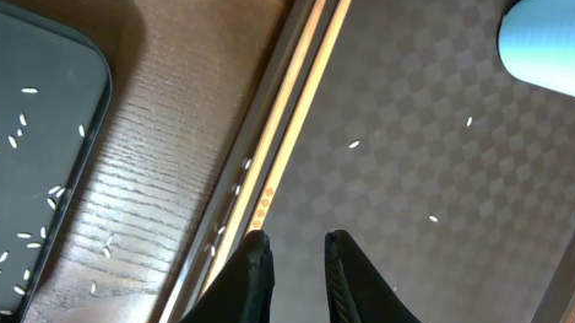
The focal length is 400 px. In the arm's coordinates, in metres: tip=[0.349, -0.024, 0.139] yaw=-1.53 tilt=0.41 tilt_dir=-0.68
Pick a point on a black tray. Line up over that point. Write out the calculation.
Black tray: at (473, 203)
Going straight down, the gripper lands at: (227, 128)
Offset right in the picture ≈ 0.175 m
Offset up in the picture ≈ -0.061 m
Picture right, in the arm's axes = (cos(yaw), sin(yaw)) = (cos(-1.53), sin(-1.53)) = (0.041, -0.999)
Picture up, in the arm's axes = (-sin(yaw), cos(yaw)) = (0.999, 0.041)
Move = offset right · picture right + offset up · picture up = 0.175 · (0.041, -0.999) + (-0.061) · (0.999, 0.041) = (-0.054, -0.177) m
Target = tip + move = (0.349, -0.024) + (-0.054, -0.177) = (0.295, -0.201) m
Length of the move = √((-0.054)² + (-0.177)²) = 0.185 m
Lined up before the move (within 0.02 m)? 0.185 ≥ 0.02, so no
